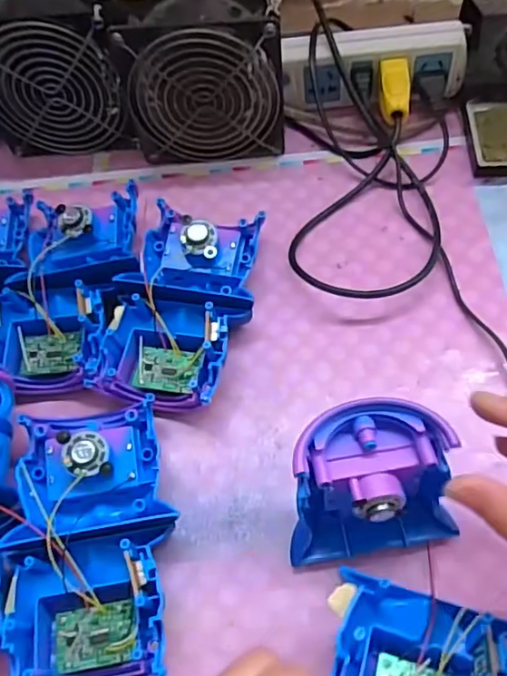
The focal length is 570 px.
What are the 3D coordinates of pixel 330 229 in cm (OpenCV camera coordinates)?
(6.1, -8.5, 45.4)

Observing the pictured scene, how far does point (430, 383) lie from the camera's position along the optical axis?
37.9 centimetres

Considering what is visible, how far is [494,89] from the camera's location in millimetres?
484

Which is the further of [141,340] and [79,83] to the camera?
[79,83]

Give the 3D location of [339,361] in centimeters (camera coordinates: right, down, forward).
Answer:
(6.0, 1.7, 39.5)

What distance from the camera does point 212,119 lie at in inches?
18.28

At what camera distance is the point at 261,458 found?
36.0 centimetres

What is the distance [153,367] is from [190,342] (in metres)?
0.029

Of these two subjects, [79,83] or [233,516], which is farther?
[79,83]

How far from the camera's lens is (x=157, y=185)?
49.3 cm

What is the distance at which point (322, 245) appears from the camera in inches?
17.58

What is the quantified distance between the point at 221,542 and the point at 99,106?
1.172ft

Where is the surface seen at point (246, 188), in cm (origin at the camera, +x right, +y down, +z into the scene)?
(-0.6, -12.5, 48.9)

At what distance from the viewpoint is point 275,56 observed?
0.426 metres

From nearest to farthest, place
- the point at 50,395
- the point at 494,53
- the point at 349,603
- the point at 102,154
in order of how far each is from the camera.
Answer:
the point at 349,603, the point at 50,395, the point at 494,53, the point at 102,154

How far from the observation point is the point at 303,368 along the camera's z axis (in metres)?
0.394

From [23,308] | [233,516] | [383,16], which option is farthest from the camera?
[383,16]

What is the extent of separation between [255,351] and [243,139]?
18.9 cm

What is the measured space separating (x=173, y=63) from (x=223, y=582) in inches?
14.01

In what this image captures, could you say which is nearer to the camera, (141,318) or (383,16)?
(141,318)

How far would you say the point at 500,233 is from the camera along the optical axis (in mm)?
434

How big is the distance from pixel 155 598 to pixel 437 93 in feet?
1.449

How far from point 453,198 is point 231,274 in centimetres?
19.5
